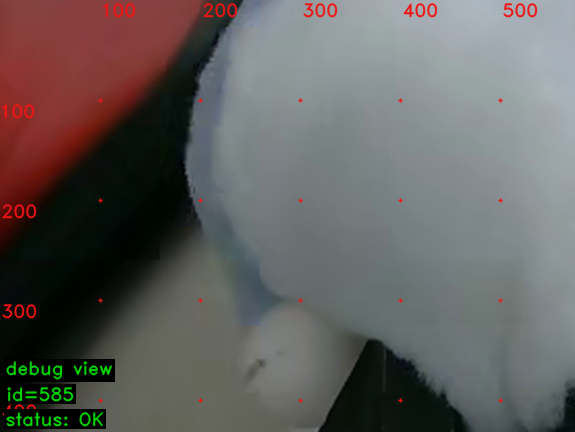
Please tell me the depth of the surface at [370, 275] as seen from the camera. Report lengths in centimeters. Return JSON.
{"estimate_cm": 7.1}
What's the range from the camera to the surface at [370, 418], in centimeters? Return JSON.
{"estimate_cm": 6.6}
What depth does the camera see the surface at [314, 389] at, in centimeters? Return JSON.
{"estimate_cm": 7.9}
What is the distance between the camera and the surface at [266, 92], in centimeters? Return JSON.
{"estimate_cm": 7.5}
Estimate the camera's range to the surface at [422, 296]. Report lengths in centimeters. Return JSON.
{"estimate_cm": 6.8}
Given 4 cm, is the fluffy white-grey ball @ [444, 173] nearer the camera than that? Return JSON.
{"estimate": false}
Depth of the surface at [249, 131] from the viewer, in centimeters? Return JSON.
{"estimate_cm": 7.6}
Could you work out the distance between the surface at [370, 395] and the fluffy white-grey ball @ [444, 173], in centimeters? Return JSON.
{"estimate_cm": 1.9}
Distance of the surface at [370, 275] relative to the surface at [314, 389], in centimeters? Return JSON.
{"estimate_cm": 1.4}
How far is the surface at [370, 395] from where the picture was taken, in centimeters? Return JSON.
{"estimate_cm": 6.8}
